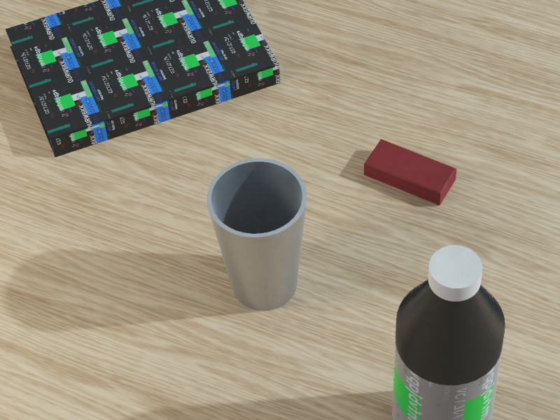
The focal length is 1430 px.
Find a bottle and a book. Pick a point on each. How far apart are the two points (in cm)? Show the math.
Bottle: at (448, 343), depth ≈ 82.9 cm
Book: at (137, 64), depth ≈ 114.7 cm
Gap across the image ≈ 28.6 cm
Depth gap = 114.7 − 82.9 = 31.8 cm
Distance = √(gap across the image² + depth gap²) = √(28.6² + 31.8²) = 42.8 cm
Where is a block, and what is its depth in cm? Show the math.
Position in the image: (410, 171)
Edges: (369, 155), (450, 188)
Span in pixels = √((450 − 369)² + (188 − 155)²) = 87 px
True span ≈ 6.6 cm
Distance from the camera = focal length × true span ÷ span in pixels = 1430 × 6.6 ÷ 87 = 108.5 cm
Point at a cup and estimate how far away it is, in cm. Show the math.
Position in the image: (258, 211)
Edges: (215, 234), (302, 234)
Span in pixels = 302 − 215 = 87 px
True span ≈ 5.9 cm
Distance from the camera = focal length × true span ÷ span in pixels = 1430 × 5.9 ÷ 87 = 97.0 cm
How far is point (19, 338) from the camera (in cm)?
101.9
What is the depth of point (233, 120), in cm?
113.5
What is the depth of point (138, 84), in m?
1.134
